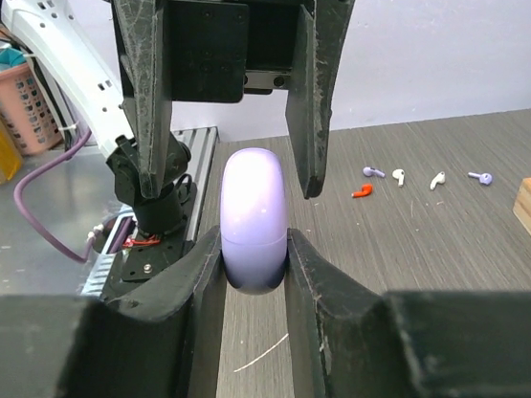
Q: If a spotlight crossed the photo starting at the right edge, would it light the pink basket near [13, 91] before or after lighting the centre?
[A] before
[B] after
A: B
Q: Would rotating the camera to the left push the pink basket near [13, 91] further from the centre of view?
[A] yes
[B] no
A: B
